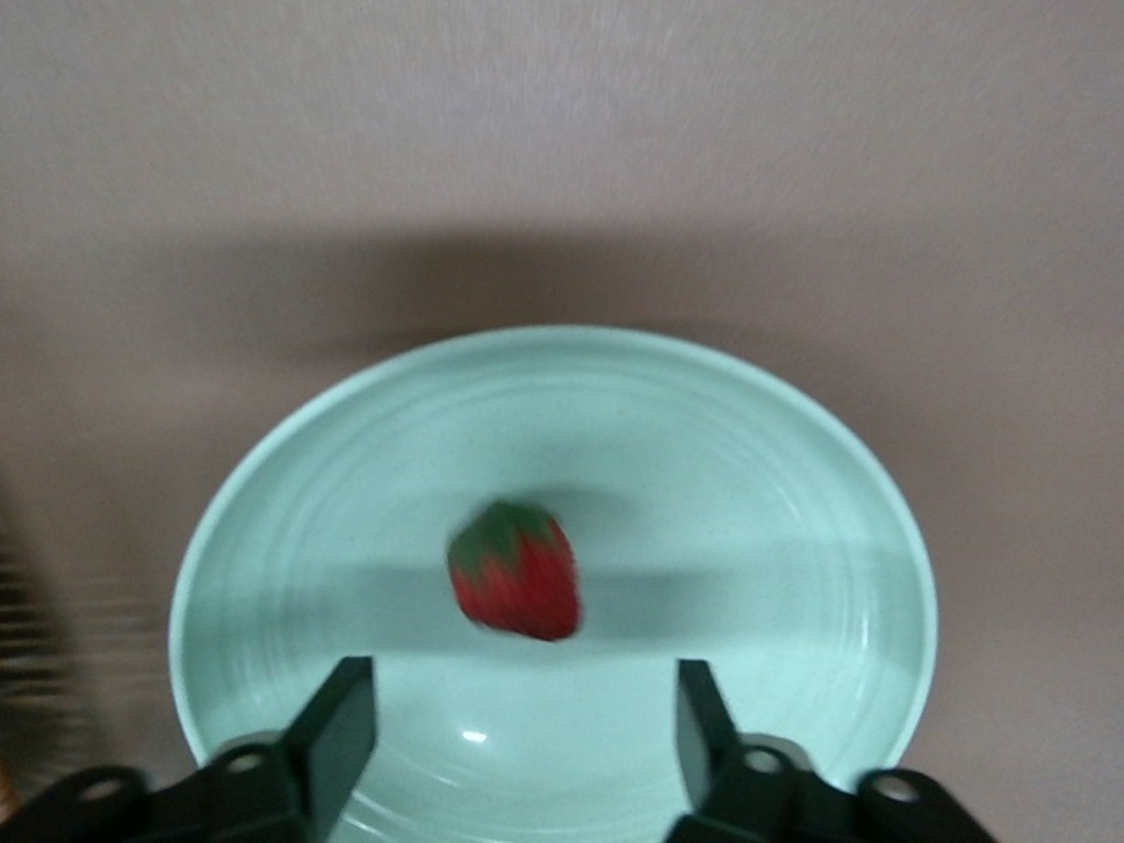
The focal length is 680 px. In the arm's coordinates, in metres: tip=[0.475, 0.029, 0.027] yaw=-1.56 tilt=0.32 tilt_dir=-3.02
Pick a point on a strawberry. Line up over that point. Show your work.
Strawberry: pixel (513, 571)
Spot straight below the gripper: (526, 596)
Error right in the image ≈ -0.002 m
Error up in the image ≈ 0.028 m
Image right, in the arm's axes = (cos(yaw), sin(yaw)) = (cos(-1.56), sin(-1.56)) = (0.011, -1.000)
Image up, in the arm's axes = (-sin(yaw), cos(yaw)) = (1.000, 0.011)
Move = error right × image right + error up × image up = -0.002 × (0.011, -1.000) + 0.028 × (1.000, 0.011) = (0.028, 0.002) m
Target = tip + move = (0.475, 0.029) + (0.028, 0.002) = (0.503, 0.031) m
Length of the move = √(0.028² + 0.002²) = 0.028 m
Lined up before the move (within 0.02 m)? 0.028 ≥ 0.02, so no
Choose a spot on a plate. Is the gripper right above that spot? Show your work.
Plate: pixel (743, 536)
Spot straight below the gripper: (526, 596)
Error right in the image ≈ 0.060 m
Error up in the image ≈ 0.019 m
Image right, in the arm's axes = (cos(yaw), sin(yaw)) = (cos(-1.56), sin(-1.56)) = (0.011, -1.000)
Image up, in the arm's axes = (-sin(yaw), cos(yaw)) = (1.000, 0.011)
Move = error right × image right + error up × image up = 0.060 × (0.011, -1.000) + 0.019 × (1.000, 0.011) = (0.020, -0.060) m
Target = tip + move = (0.475, 0.029) + (0.020, -0.060) = (0.495, -0.031) m
Length of the move = √(0.020² + (-0.060)²) = 0.063 m
Lined up (within 0.02 m)? 0.063 ≥ 0.02, so no
